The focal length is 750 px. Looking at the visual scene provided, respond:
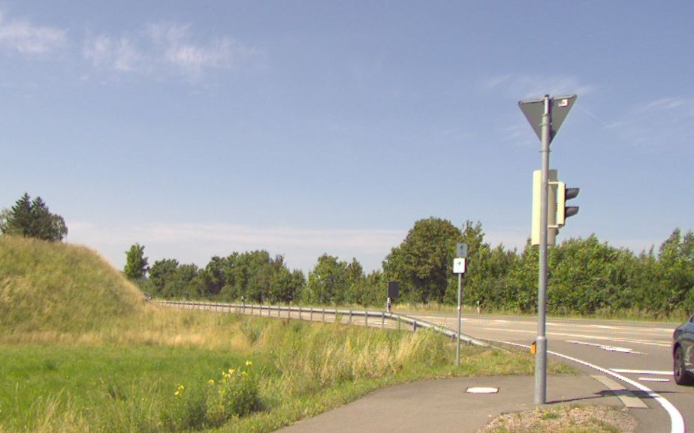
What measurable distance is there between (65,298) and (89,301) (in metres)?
1.97

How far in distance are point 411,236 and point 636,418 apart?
225 ft

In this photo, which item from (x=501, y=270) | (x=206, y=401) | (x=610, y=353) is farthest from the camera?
(x=501, y=270)

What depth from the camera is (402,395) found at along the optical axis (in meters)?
12.6

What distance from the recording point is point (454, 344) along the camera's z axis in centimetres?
2295

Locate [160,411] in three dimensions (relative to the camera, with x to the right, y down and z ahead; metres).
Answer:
(-2.50, 2.52, 9.61)

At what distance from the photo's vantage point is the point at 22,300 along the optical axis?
1831 inches

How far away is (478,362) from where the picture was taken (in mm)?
17060

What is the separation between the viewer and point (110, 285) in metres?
58.7

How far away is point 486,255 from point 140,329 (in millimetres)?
32847

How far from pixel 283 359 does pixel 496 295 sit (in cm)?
3835

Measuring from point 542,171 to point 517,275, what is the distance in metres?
52.8

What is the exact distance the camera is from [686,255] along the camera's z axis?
51349 millimetres

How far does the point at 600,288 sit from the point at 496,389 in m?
45.9

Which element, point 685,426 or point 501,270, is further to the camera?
point 501,270

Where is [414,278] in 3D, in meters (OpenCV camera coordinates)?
(6.83, 6.21, 79.59)

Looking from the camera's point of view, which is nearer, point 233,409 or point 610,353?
point 233,409

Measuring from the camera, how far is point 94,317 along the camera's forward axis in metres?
49.9

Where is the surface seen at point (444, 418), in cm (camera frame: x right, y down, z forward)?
(132, 268, 1043)

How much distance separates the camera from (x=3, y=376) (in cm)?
2316

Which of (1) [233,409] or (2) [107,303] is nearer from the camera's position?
(1) [233,409]

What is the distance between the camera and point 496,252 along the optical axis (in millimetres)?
68245

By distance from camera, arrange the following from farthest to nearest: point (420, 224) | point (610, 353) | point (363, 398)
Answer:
point (420, 224), point (610, 353), point (363, 398)
